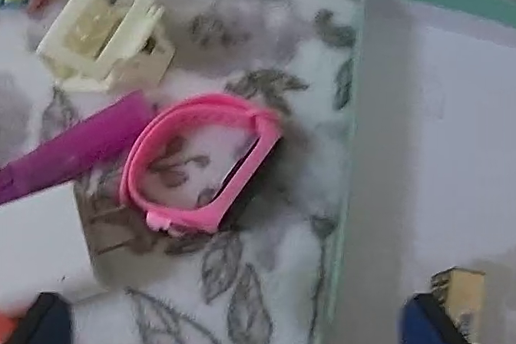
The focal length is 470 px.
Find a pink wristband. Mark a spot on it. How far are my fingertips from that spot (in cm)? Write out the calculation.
Where the fingertips would meet: pixel (231, 295), depth ~ 13.1 cm
Pink wristband: pixel (203, 110), depth ~ 19.0 cm
Forward = object depth - fingertip depth = 19.0 - 13.1 = 5.9 cm
Right of the fingertips ~ -1.2 cm
Down from the fingertips ~ -6.0 cm
Total distance = sqrt(forward**2 + right**2 + down**2) = sqrt(5.9**2 + (-1.2)**2 + (-6.0)**2) = 8.5 cm
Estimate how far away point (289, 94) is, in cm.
20.6
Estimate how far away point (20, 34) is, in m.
0.223
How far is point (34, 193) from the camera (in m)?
0.185
